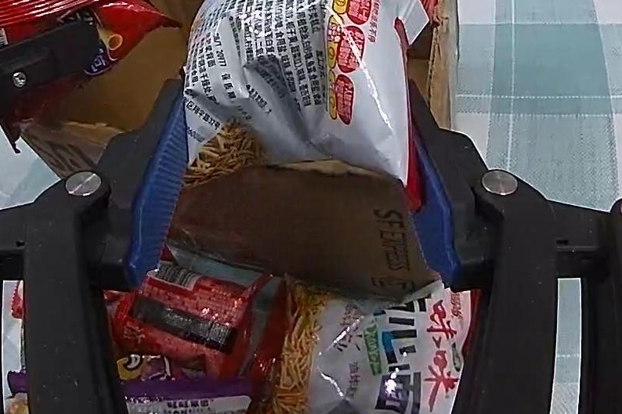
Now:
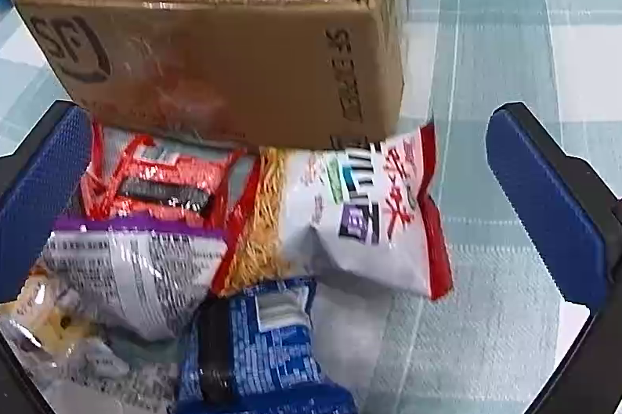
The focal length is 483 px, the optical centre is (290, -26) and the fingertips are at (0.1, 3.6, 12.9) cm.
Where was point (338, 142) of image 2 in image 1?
[380, 283]
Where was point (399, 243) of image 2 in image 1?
[440, 409]
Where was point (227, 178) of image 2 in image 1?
[251, 307]
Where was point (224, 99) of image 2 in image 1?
[250, 239]
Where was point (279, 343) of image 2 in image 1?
out of view
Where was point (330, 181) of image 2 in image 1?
[367, 348]
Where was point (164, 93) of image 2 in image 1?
[181, 223]
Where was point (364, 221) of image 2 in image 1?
[404, 393]
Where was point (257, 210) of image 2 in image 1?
[284, 368]
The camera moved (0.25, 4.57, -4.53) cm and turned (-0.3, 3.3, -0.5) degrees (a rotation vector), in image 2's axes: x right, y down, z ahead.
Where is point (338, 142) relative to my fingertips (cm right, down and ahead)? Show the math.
Match in image 1: (380, 283)
Lens distortion: too large to triangulate
Estimated depth: about 20.8 cm
Right of the camera: about 2.2 cm
Down from the camera: about 7.6 cm
From the fingertips = (right, down, depth) - fingertips = (2.2, 7.6, 20.8) - (0.1, 3.6, 12.9) = (2.1, 4.0, 7.9) cm
Would the fingertips close on that exact spot? no
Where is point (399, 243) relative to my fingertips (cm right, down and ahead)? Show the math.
Match in image 1: (440, 409)
Lens distortion: too large to triangulate
Estimated depth: about 15.0 cm
Right of the camera: about 3.9 cm
Down from the camera: about 9.6 cm
From the fingertips = (right, down, depth) - fingertips = (3.9, 9.6, 15.0) - (0.1, 3.6, 12.9) = (3.8, 6.0, 2.1) cm
Would the fingertips close on that exact spot? no
